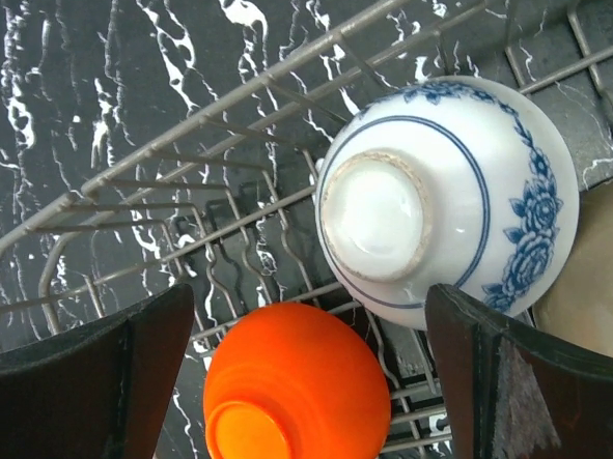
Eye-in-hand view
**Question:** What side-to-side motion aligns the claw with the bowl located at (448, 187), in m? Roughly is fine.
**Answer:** right by 0.05 m

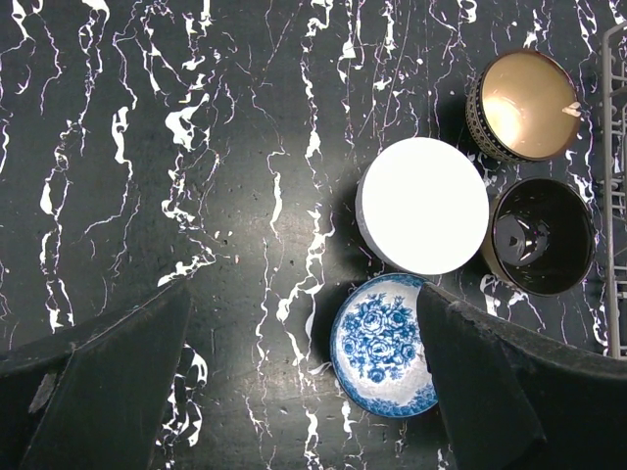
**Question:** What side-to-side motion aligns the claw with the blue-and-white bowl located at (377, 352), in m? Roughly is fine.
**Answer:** right by 0.07 m

